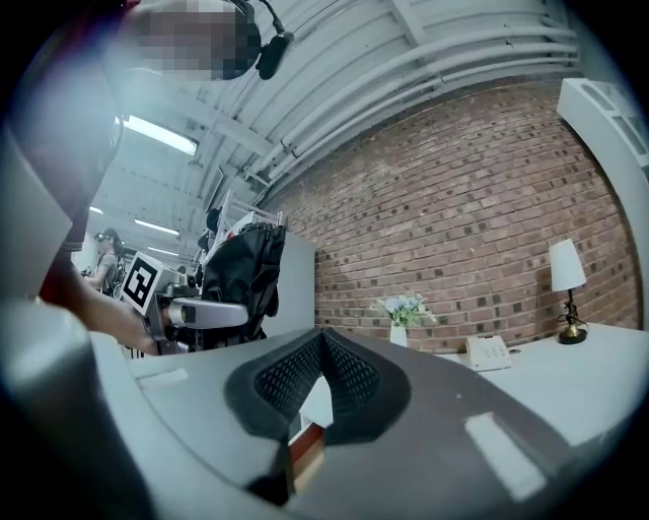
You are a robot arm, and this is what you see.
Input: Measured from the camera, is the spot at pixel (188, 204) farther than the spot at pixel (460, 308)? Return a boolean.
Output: True
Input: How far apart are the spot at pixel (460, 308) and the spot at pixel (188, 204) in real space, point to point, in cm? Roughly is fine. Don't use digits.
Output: Four hundred fifty-four centimetres
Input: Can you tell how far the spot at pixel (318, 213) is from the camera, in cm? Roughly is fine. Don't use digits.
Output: One hundred forty-seven centimetres
